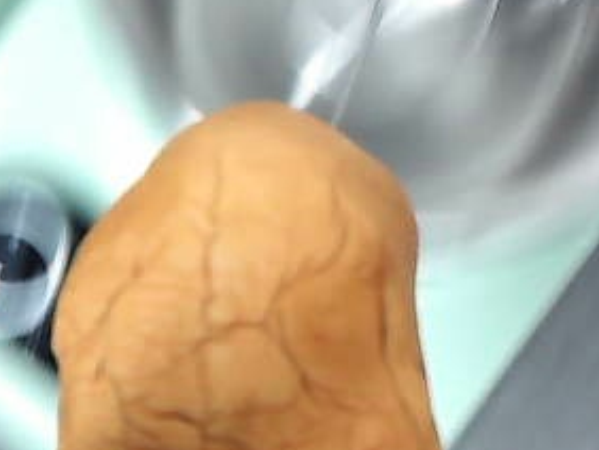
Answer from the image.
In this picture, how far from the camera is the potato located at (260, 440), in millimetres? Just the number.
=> 104
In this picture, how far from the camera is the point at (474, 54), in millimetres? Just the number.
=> 266
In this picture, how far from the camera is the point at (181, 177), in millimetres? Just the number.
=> 115
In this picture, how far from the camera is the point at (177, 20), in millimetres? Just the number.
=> 237
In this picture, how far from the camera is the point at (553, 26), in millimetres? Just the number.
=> 263
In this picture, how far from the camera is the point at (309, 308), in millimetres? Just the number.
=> 108
